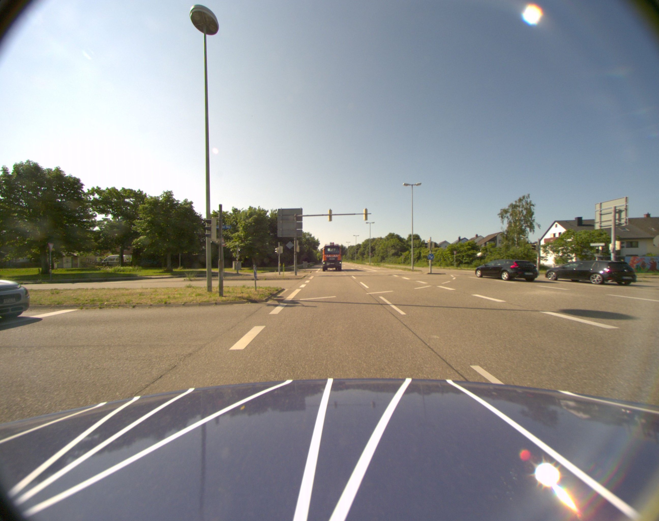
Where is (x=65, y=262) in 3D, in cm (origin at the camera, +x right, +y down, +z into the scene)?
(-5198, -3, 4535)

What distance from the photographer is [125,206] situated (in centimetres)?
4287

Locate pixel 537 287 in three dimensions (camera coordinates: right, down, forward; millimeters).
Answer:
(10652, 1274, 11923)

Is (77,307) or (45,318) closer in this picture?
(45,318)

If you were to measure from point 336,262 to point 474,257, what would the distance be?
2733 cm

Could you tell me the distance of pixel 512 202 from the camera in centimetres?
4035

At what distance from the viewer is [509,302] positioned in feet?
26.6

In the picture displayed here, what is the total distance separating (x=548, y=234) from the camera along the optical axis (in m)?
58.3

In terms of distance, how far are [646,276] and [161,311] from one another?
2235cm

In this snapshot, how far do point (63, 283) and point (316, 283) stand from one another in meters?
21.5

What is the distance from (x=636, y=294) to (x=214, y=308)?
681 inches

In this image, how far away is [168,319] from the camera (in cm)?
673

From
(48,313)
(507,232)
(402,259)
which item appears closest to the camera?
(48,313)

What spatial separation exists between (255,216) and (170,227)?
1138cm

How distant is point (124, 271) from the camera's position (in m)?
29.5

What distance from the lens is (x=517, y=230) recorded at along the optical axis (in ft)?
135

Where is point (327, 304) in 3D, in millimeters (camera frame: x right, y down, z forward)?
(-105, 1509, 8507)

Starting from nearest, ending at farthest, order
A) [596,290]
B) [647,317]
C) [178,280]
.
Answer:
1. [647,317]
2. [596,290]
3. [178,280]

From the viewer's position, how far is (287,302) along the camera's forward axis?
30.0ft

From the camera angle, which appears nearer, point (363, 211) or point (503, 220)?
point (363, 211)

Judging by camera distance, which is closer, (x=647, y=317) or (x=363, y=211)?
(x=647, y=317)

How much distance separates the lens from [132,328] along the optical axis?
5.83 m

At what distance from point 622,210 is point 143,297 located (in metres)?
30.9
